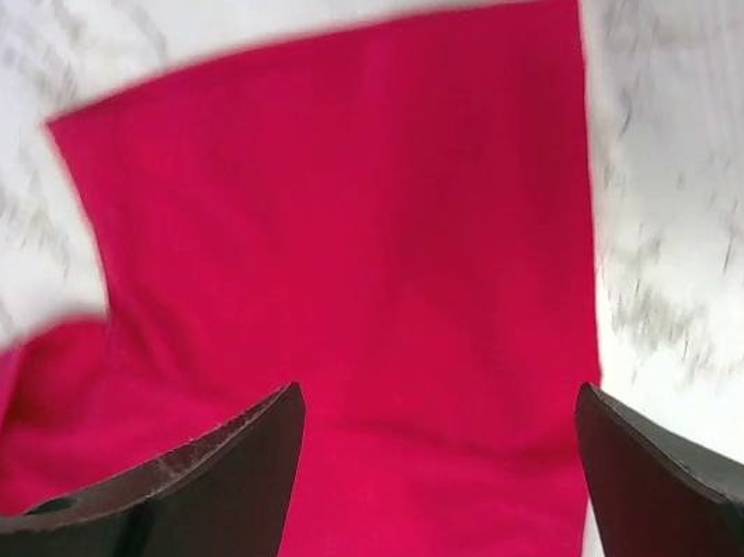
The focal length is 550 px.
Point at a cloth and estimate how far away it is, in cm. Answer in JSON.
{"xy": [386, 176], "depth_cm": 19.9}
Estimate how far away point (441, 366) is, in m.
0.220
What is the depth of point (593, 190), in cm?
19.7
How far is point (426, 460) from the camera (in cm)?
23.3
